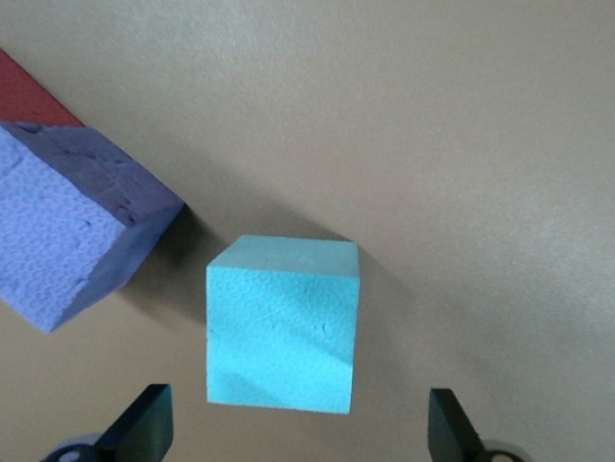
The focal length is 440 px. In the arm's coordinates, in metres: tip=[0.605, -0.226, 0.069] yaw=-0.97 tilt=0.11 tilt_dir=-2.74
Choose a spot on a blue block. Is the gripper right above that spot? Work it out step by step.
Blue block: pixel (283, 294)
Where the gripper would land: (303, 392)
Gap right in the image: about -0.006 m
Gap up in the image: about 0.042 m
Image right, in the arm's axes = (cos(yaw), sin(yaw)) = (cos(-0.97), sin(-0.97)) = (0.565, -0.825)
Image up, in the arm's axes = (-sin(yaw), cos(yaw)) = (0.825, 0.565)
Move = gap right * image right + gap up * image up = -0.006 * (0.565, -0.825) + 0.042 * (0.825, 0.565) = (0.031, 0.029) m
New position = tip + move = (0.605, -0.226) + (0.031, 0.029) = (0.636, -0.197) m
Distance to move = sqrt(0.031^2 + 0.029^2) = 0.042 m
Lined up (within 0.02 m)? 0.042 >= 0.02, so no
